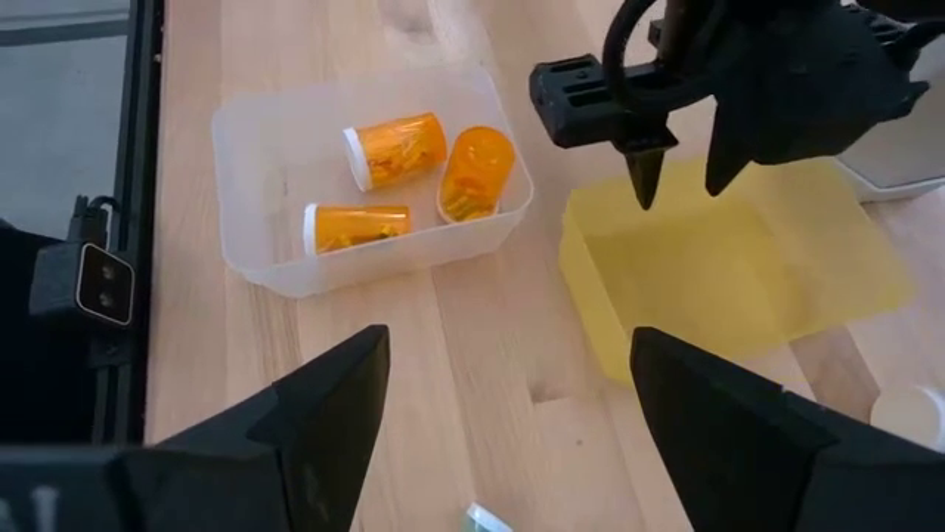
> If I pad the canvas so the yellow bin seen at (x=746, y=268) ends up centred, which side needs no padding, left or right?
Left.
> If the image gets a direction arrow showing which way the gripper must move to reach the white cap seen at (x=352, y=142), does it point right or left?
Left.
